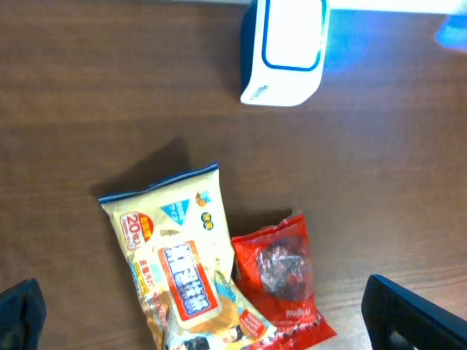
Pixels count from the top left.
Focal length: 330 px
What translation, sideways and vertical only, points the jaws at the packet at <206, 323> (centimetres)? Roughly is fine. Right: 0 centimetres and down: 21 centimetres
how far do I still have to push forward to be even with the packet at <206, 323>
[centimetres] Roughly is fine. Approx. 17 centimetres
